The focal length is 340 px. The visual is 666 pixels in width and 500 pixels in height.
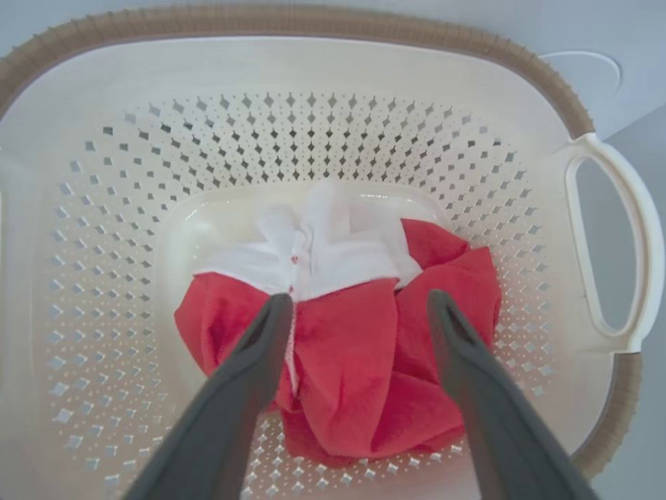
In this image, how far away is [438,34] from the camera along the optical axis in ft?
0.588

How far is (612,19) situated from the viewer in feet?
0.638

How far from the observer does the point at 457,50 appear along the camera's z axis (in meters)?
0.177

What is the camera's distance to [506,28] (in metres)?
0.207
